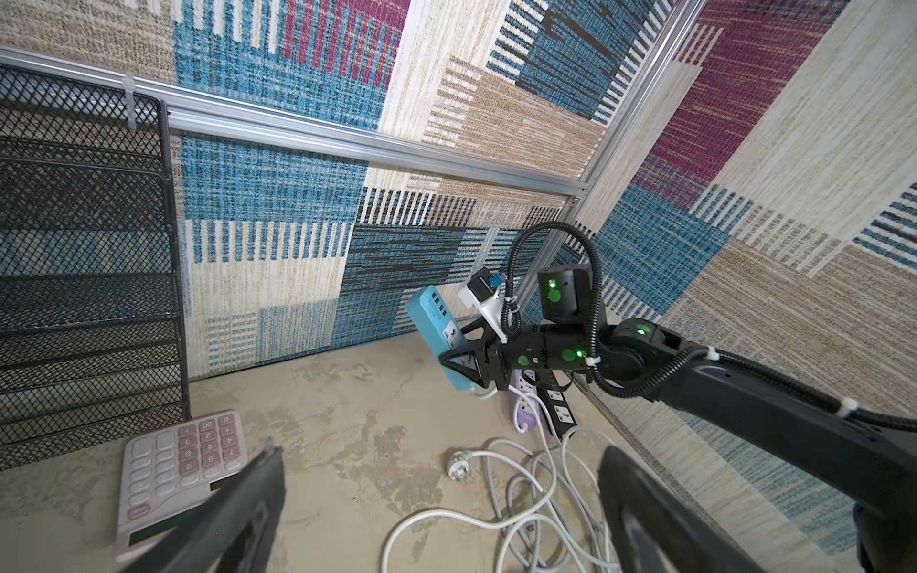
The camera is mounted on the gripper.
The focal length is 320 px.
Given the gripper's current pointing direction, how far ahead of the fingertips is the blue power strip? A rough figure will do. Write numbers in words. Twelve inches.
